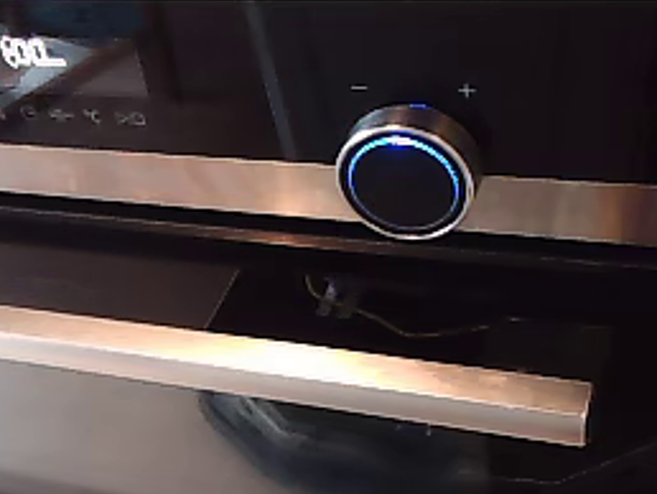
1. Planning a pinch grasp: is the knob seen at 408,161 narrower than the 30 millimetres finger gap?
No.
